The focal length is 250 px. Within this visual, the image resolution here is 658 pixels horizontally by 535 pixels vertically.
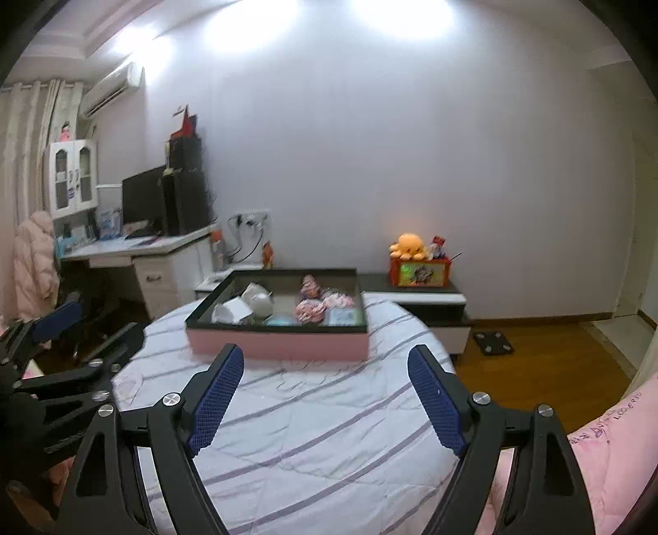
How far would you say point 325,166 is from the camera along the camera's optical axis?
1.336 m

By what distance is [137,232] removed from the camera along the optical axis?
1460mm

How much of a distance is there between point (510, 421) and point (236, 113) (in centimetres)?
172.8

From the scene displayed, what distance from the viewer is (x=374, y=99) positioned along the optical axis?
3.768 ft

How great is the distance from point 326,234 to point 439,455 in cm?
137.5

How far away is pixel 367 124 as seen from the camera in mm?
1216

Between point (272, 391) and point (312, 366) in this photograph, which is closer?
point (272, 391)

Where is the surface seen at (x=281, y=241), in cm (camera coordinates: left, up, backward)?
(25.8, 24.8, -153.1)

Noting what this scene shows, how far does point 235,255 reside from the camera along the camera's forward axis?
5.233 feet

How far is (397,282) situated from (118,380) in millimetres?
1278

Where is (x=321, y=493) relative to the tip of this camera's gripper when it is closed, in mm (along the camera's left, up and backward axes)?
(3, -147, -35)

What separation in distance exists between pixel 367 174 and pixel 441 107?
0.646 m

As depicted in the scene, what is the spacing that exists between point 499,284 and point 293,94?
1804 mm

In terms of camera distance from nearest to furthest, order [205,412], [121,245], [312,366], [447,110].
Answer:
[205,412]
[312,366]
[447,110]
[121,245]

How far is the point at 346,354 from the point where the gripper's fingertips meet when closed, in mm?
228

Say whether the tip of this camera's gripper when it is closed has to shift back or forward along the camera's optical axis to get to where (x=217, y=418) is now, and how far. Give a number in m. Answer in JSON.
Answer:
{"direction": "back", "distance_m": 0.050}

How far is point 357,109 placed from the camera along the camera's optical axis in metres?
1.185

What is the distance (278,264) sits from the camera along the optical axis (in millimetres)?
1585

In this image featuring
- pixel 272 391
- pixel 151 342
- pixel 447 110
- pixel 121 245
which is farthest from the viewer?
pixel 121 245

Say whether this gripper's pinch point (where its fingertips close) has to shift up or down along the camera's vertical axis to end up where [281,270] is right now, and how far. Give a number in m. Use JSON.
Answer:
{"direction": "up", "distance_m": 0.063}

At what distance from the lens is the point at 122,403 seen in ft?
0.758

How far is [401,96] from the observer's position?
1.116m

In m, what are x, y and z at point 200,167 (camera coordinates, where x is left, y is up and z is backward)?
(0.752, 0.698, -1.305)

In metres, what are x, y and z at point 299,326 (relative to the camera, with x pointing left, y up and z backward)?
(0.033, -0.059, -0.336)

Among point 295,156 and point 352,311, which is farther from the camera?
point 295,156

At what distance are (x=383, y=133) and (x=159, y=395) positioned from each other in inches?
58.45

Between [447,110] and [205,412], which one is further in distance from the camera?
[447,110]
